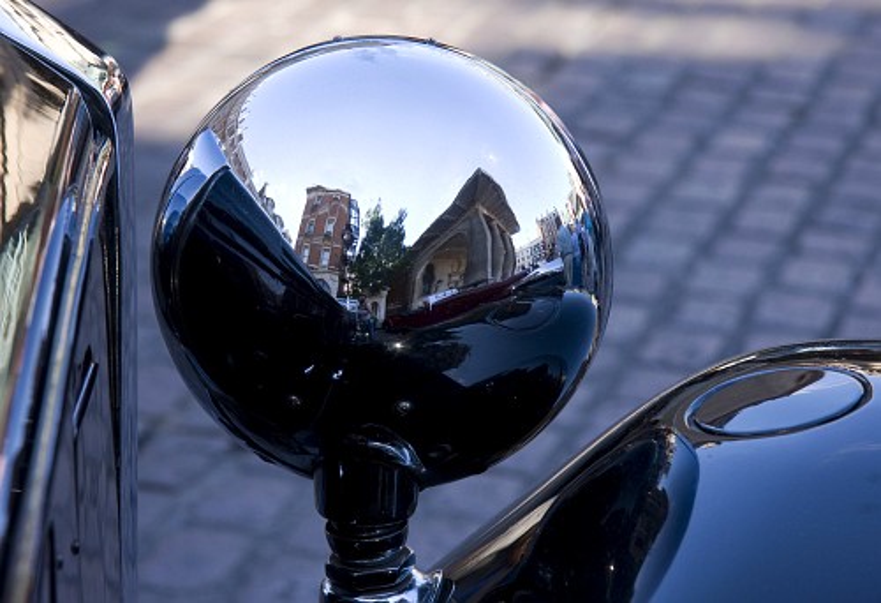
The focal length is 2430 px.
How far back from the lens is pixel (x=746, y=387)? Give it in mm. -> 1061 mm
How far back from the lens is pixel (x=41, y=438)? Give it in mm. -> 851 mm
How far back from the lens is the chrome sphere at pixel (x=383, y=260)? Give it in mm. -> 995 mm
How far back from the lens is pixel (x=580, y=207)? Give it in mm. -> 1046 mm
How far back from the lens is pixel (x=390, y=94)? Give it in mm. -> 1010 mm
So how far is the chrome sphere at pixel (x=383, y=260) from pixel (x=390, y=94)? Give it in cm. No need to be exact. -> 7 cm
